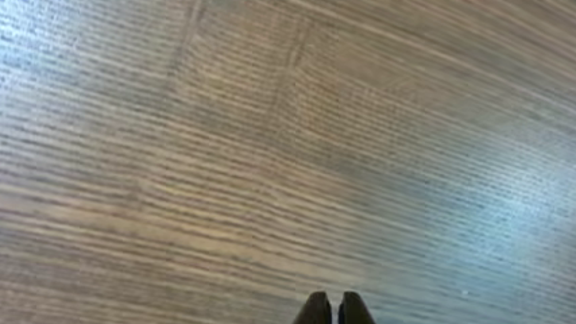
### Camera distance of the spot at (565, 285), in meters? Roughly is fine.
0.19 meters.

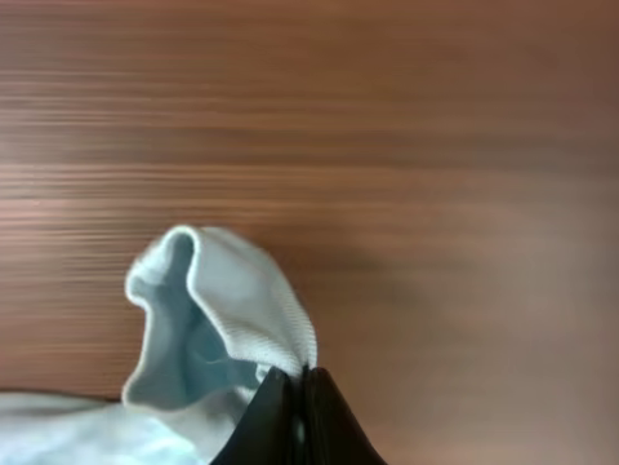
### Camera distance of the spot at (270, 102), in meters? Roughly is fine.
0.16 meters.

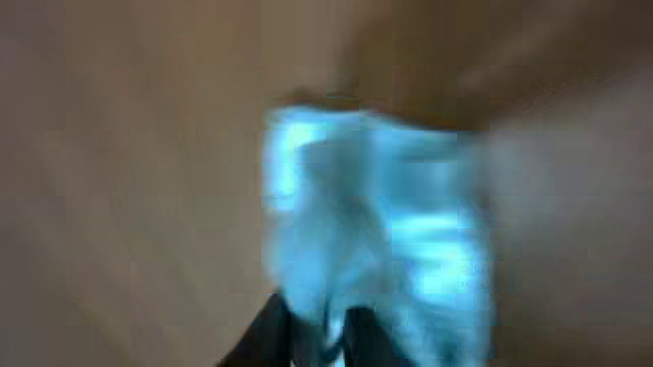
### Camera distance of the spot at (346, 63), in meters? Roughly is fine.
0.10 meters.

